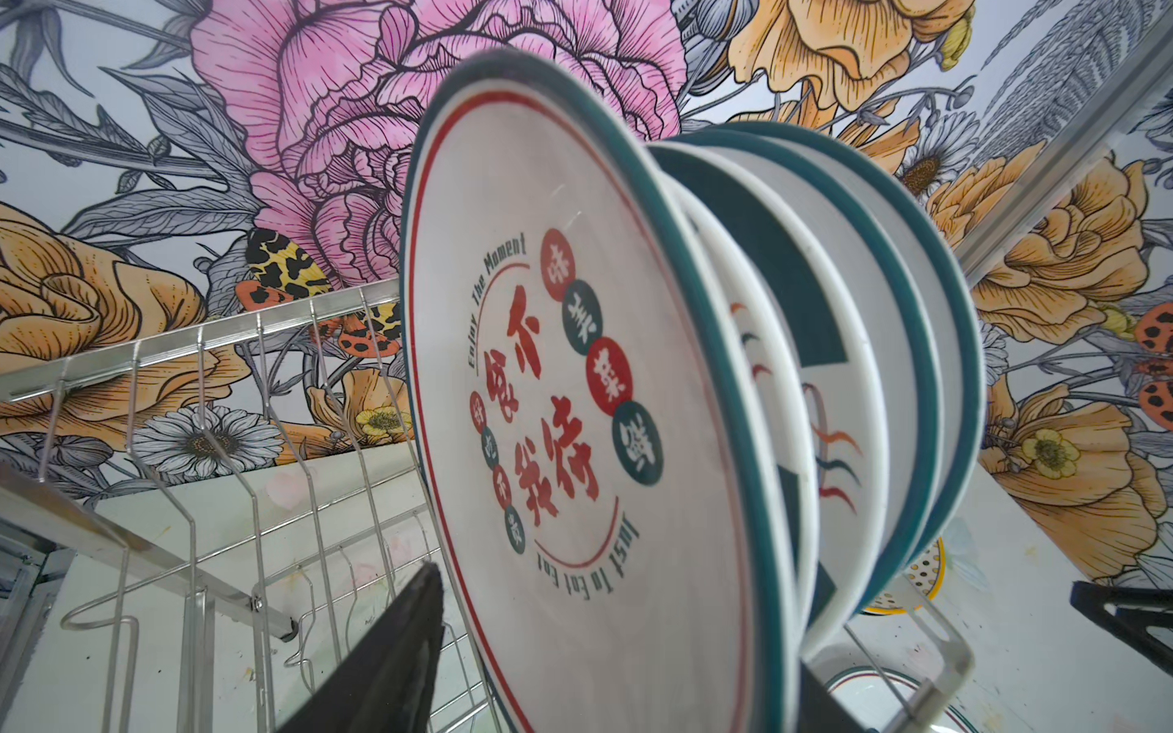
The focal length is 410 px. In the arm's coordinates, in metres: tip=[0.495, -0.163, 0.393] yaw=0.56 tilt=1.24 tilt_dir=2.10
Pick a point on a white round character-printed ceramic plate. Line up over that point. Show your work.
White round character-printed ceramic plate: pixel (788, 421)
Spot straight below the gripper: (548, 661)
Gap right in the image ≈ 0.039 m
Gap up in the image ≈ 0.017 m
Image right, in the arm's axes = (cos(yaw), sin(yaw)) = (cos(0.56), sin(0.56)) = (0.847, 0.531)
Image up, in the arm's axes = (-sin(yaw), cos(yaw)) = (-0.531, 0.847)
Move = gap right * image right + gap up * image up = 0.039 * (0.847, 0.531) + 0.017 * (-0.531, 0.847) = (0.024, 0.035) m
Target = tip + move = (0.495, -0.163) + (0.024, 0.035) = (0.519, -0.128) m
Distance to move = sqrt(0.024^2 + 0.035^2) = 0.042 m
Lined up before the move (within 0.02 m)? 0.042 >= 0.02, so no
